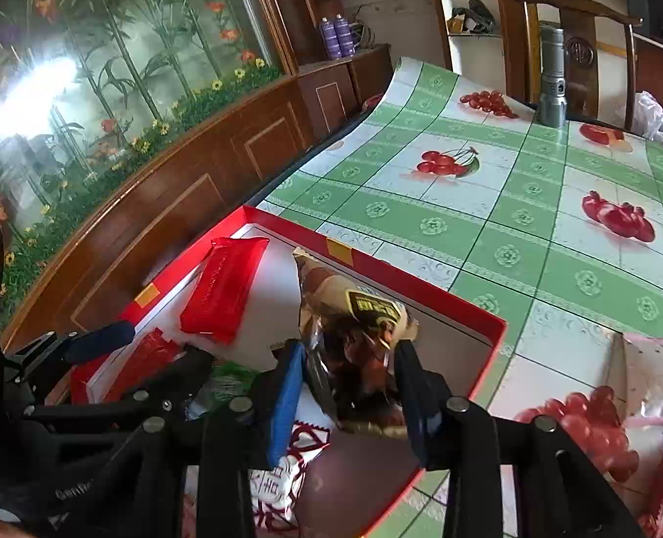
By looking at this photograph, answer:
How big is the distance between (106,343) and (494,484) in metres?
0.22

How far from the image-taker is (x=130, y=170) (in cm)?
74.3

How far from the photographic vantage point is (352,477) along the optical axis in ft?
0.41

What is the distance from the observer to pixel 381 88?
4.253ft

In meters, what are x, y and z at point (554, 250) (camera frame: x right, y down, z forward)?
(0.171, -0.015, 0.185)

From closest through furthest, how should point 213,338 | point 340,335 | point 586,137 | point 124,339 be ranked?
1. point 340,335
2. point 124,339
3. point 213,338
4. point 586,137

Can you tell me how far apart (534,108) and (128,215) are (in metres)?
1.01

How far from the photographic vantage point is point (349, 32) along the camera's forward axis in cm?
103.6

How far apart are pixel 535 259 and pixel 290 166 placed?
11.64 inches

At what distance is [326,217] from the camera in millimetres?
285

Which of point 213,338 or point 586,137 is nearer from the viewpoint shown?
point 213,338

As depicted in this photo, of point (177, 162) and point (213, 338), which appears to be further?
point (177, 162)

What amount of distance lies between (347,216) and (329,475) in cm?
21.4

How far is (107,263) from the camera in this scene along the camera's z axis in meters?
0.73

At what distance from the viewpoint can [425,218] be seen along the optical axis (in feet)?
0.80

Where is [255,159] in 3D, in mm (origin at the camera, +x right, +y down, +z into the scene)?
(-295, -419, 1083)

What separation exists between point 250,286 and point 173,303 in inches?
3.38

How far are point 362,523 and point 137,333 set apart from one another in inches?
9.85

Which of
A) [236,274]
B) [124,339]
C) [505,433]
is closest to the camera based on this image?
[505,433]

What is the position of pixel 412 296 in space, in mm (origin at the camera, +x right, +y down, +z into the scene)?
(50, 17, 180)

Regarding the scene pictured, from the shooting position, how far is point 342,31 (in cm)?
102.2

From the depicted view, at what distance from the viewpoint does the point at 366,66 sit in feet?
3.80

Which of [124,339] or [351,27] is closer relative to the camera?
[124,339]
